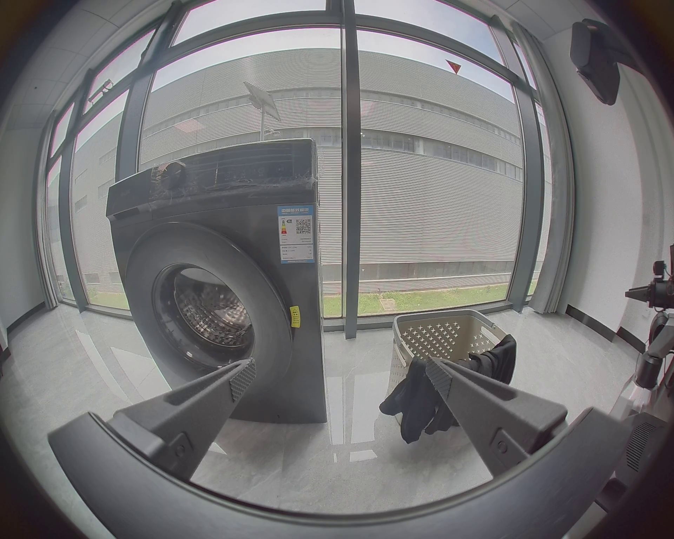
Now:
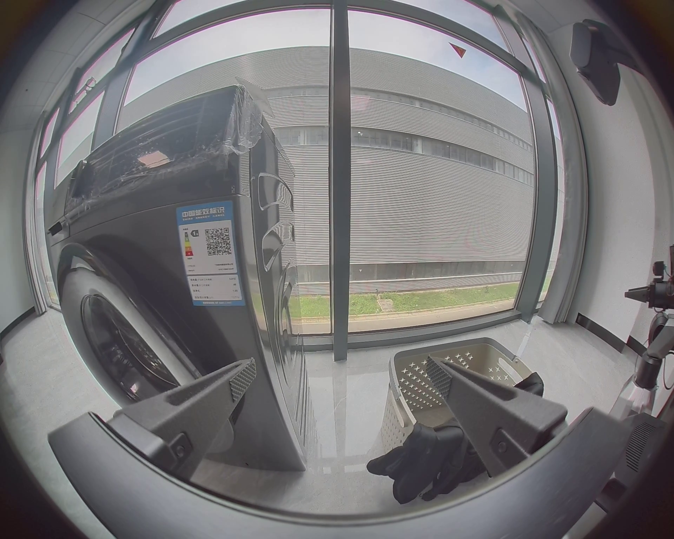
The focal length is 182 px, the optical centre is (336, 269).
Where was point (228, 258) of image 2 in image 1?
[308, 235]
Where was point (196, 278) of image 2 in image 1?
[286, 246]
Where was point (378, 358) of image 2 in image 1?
[383, 337]
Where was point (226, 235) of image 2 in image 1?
[308, 223]
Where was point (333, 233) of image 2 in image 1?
[345, 233]
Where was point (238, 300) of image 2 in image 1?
[310, 259]
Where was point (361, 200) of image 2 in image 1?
[365, 201]
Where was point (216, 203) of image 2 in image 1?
[303, 206]
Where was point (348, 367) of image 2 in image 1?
[357, 344]
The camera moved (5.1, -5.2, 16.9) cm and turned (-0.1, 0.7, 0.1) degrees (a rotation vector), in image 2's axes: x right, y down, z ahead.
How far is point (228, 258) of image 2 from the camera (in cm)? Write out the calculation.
Same point in image 1: (308, 235)
Lens distortion: too large to triangulate
Depth by eye: about 16.4 cm
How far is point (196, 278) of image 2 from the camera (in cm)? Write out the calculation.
Same point in image 1: (286, 246)
Lens distortion: too large to triangulate
Depth by eye: about 16.6 cm
